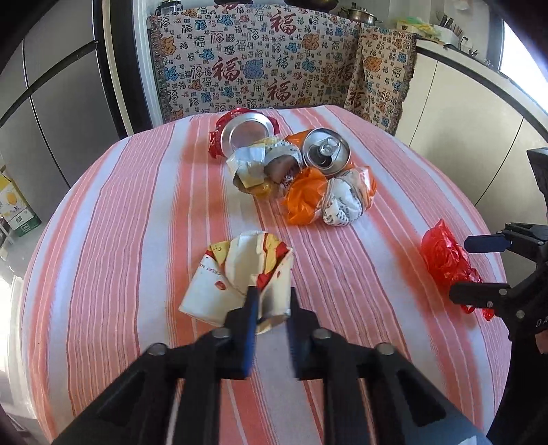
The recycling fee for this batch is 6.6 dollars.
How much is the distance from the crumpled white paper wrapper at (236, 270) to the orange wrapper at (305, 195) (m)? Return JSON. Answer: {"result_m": 0.08}
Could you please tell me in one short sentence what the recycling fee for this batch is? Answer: The recycling fee for this batch is 6.6 dollars.
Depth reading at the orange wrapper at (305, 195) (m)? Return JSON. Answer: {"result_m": 0.17}
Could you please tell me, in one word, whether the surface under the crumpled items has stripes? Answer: Yes
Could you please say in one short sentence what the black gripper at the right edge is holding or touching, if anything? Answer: It appears to be holding a crumpled red wrapper.
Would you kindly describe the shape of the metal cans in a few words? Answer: Cylindrical, with round ends
